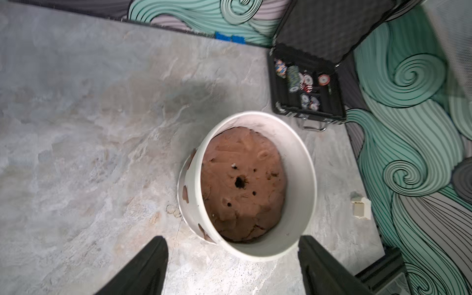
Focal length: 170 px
Query: The white ribbed ceramic pot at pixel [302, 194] - right of the hand or not?
Result: Yes
